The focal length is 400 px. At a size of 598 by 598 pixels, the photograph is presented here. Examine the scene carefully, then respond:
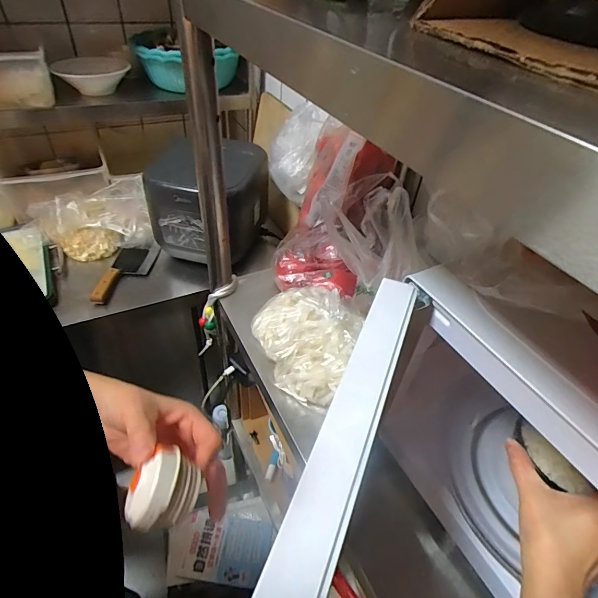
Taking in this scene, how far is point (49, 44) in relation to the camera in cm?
115.1

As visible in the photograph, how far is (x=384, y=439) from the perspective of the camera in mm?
445

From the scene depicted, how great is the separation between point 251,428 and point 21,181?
0.842m

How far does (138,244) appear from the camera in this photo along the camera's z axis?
1051 mm

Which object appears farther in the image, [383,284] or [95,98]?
[95,98]

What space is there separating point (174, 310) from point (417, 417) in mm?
687

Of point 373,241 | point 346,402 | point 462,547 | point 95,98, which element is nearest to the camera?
point 346,402

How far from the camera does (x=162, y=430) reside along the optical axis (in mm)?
339

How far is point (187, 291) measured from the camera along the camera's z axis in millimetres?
953

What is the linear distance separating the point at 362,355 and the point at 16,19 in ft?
4.401

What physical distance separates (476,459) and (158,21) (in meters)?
1.389

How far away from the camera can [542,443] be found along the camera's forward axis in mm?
377

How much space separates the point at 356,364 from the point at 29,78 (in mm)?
1072

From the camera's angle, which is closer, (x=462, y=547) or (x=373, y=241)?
(x=462, y=547)

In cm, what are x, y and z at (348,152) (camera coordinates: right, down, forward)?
(8.1, -24.2, 65.0)

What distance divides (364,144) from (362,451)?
1.707ft

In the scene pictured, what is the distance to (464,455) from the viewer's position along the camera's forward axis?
440mm

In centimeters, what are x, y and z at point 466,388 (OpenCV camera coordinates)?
(20.8, 11.1, 49.1)

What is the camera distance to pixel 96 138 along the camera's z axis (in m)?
1.340

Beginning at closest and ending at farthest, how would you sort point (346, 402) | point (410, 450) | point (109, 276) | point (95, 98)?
point (346, 402)
point (410, 450)
point (109, 276)
point (95, 98)

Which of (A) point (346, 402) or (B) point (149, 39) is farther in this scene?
(B) point (149, 39)

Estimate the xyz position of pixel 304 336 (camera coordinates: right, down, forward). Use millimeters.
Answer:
(7, 47, 501)

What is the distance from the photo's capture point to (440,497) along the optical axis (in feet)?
1.331
